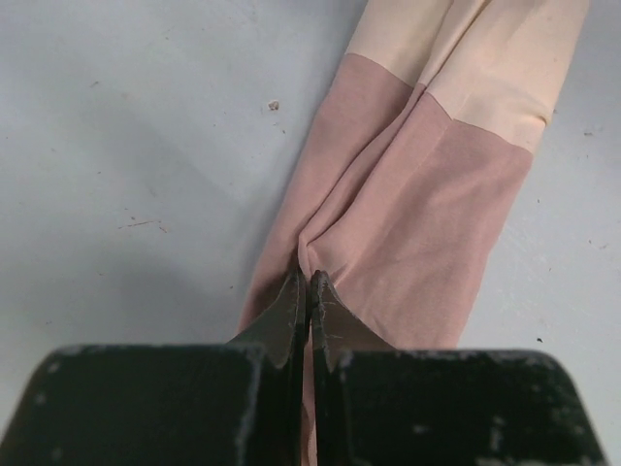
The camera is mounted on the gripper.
Query: Depth of the spot at pixel 395,307 from the viewer?
Result: 15.7cm.
Query: Please tell me the depth of the spot at pixel 409,329 as seen from the camera.
Result: 15.8cm.
Query: Distance, the spot at pixel 346,224 to the spot at pixel 43,160?
Result: 11.8cm.
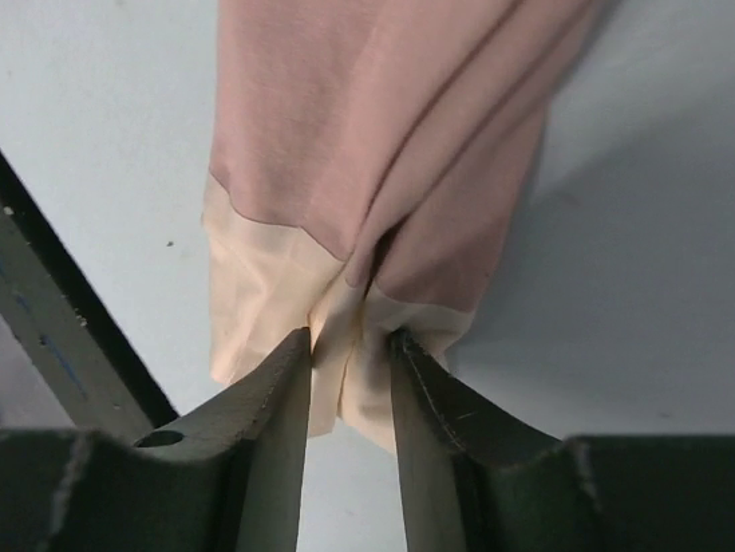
Query: Depth of the spot at pixel 289,407 from the viewer?
Result: 9.8cm.
Query: Please tell me the depth of the spot at pixel 289,18 as seen from the camera.
Result: 12.3cm.
Query: Distance, the spot at pixel 268,152 to the spot at pixel 297,229?
Result: 2.2cm.
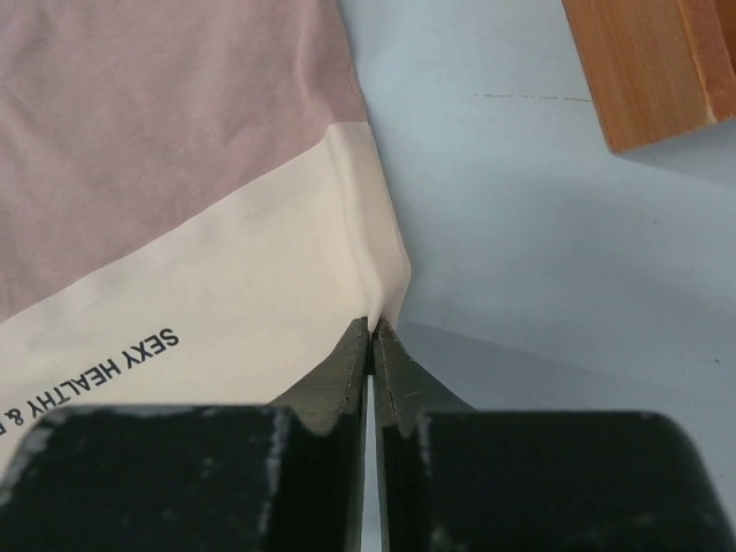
Query: Depth of the spot at pixel 370,155 from the viewer?
Result: 15.4cm.
Query: Please tell me the depth of the spot at pixel 564,171 as seen from the camera.
Result: 15.3cm.
Query: Distance, the spot at pixel 611,110 to the spot at pixel 572,121?
Result: 1.2cm.
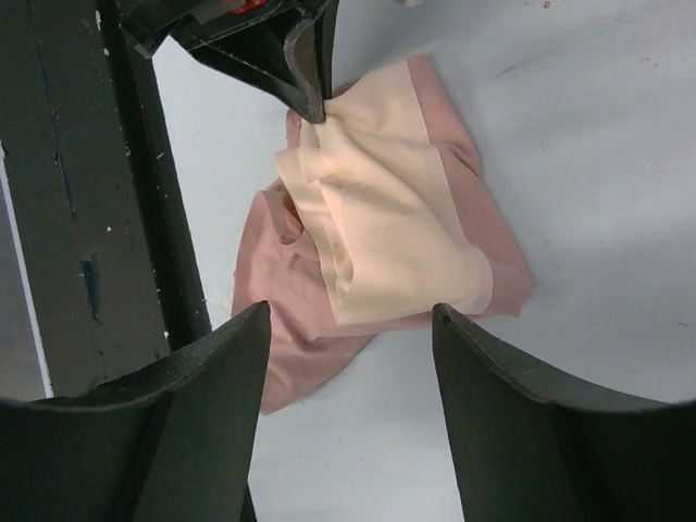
Query: Depth of the spot at pixel 616,86 from the viewer?
Result: 21.6cm.
Query: Please tell me the depth of the spot at pixel 497,260 as seen from the camera.
Result: 20.8cm.
Query: Distance, the spot at pixel 191,458 to the spot at pixel 497,260?
Result: 16.8cm.
